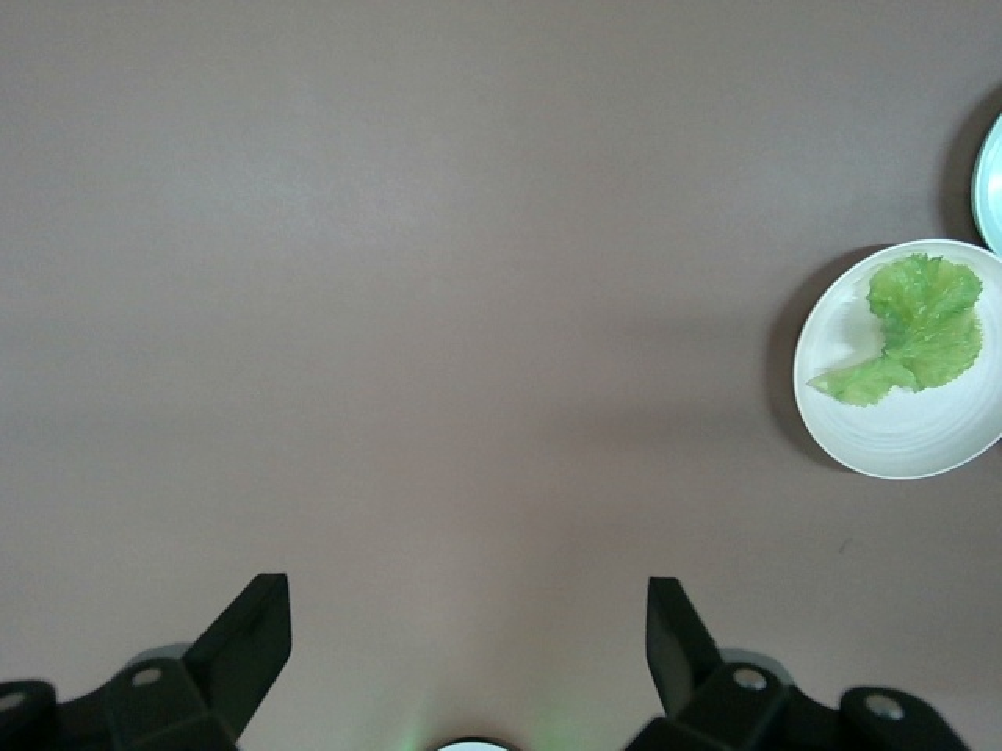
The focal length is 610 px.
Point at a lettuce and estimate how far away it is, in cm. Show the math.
Pixel: (924, 296)
Endpoints: (873, 402), (957, 263)
Apparent size = √((957 - 873)² + (402 - 263)²) = 162 px
Actual size ≈ 14.3 cm
Depth = focal length · actual size / apparent size = 610 · 14.3 / 162 = 53.8 cm
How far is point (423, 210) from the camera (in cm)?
56.8
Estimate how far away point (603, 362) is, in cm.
59.5
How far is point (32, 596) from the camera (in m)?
0.665
